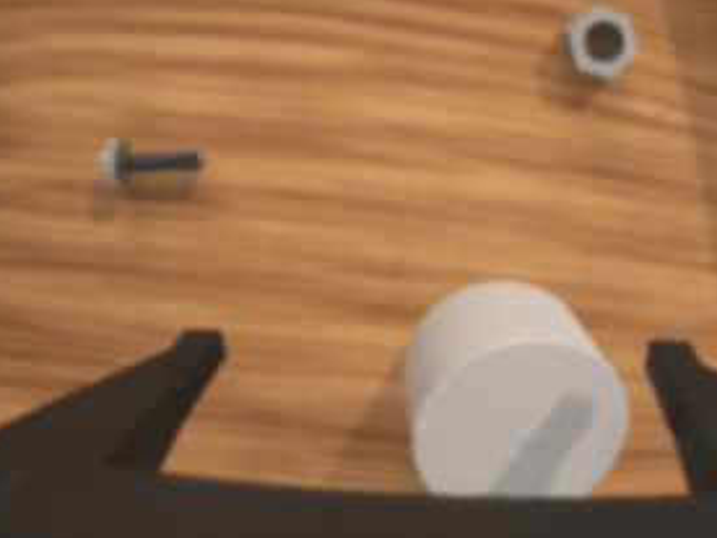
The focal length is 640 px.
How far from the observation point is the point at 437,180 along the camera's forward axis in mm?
157

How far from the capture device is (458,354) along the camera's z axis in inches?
5.43

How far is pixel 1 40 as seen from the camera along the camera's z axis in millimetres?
145

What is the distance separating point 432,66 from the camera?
0.148 metres

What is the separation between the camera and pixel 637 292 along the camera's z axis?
16.6 cm

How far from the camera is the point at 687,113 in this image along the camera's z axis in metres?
0.149

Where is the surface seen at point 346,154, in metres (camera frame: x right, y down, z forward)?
(-0.003, -0.028, 0.155)

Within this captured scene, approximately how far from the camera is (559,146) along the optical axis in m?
0.153

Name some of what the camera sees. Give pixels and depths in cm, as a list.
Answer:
- nut (616,35): 13.9 cm
- cylinder (510,396): 13.7 cm
- bolt (125,159): 14.8 cm

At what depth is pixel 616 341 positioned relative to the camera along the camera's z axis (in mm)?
171
